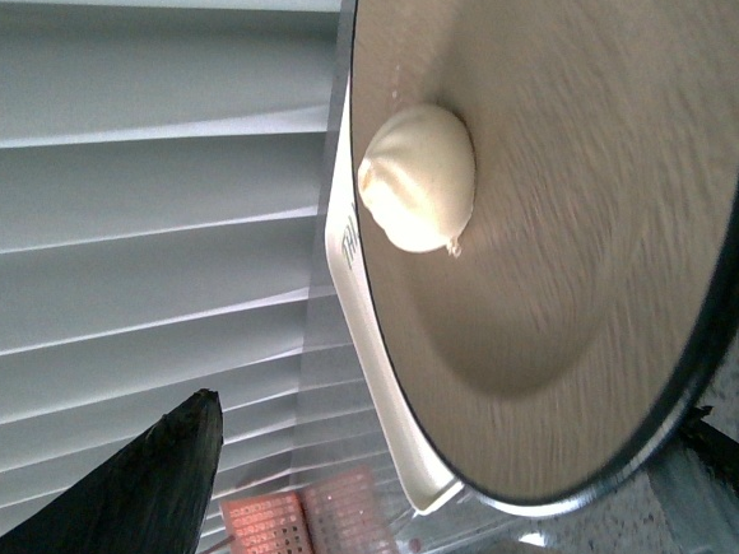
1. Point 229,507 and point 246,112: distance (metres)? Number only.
0.92
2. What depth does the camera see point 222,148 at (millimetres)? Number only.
500
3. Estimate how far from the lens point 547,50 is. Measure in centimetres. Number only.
15
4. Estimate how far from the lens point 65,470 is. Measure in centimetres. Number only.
83
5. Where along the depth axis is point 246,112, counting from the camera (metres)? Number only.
0.43
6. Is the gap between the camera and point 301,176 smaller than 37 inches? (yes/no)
Yes
